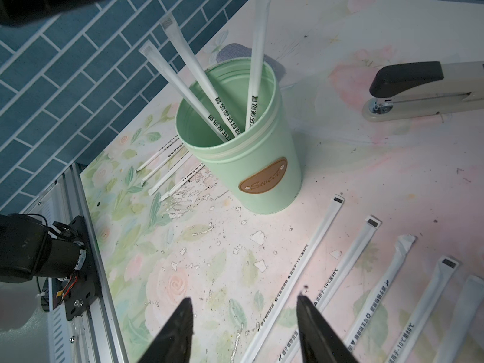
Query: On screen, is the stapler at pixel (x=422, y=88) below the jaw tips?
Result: no
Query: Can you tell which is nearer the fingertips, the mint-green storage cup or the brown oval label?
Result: mint-green storage cup
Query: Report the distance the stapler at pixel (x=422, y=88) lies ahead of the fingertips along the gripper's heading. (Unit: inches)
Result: 8.0
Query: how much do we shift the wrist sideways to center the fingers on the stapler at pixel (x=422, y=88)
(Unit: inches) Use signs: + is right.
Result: 8.4
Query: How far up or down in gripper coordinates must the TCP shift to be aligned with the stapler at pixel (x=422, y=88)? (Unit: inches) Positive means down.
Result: -3.1
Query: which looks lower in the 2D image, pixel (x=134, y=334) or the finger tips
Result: pixel (x=134, y=334)
